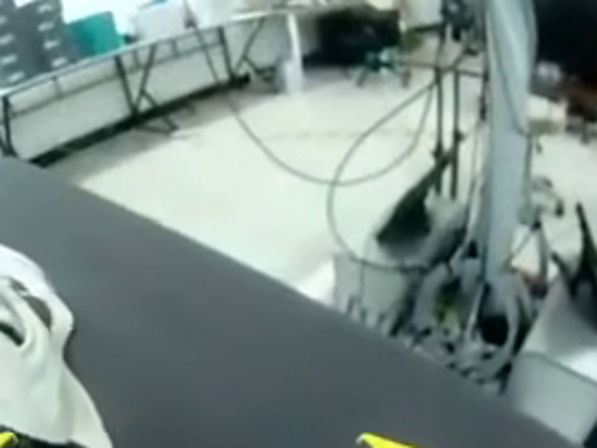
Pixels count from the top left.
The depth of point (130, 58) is 133.7 inches.
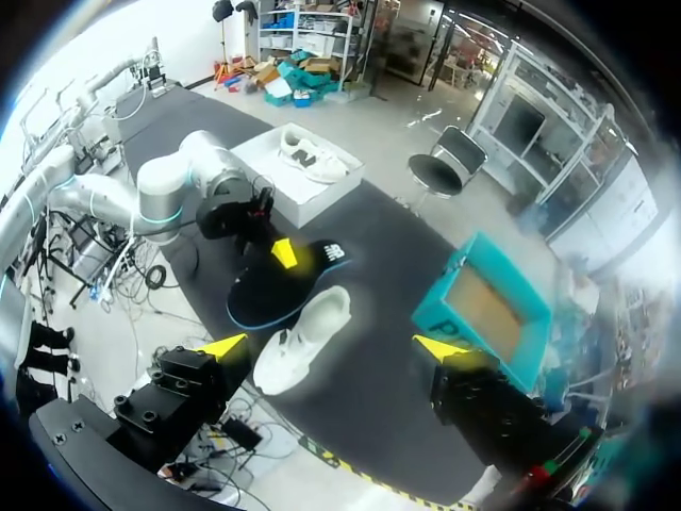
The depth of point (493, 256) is 21.4 inches.
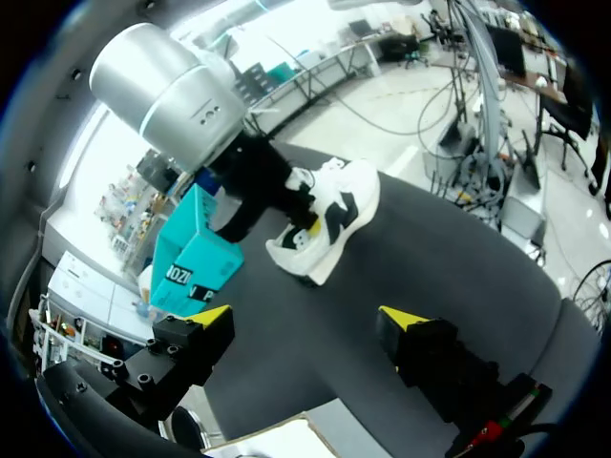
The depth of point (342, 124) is 87.4 inches.
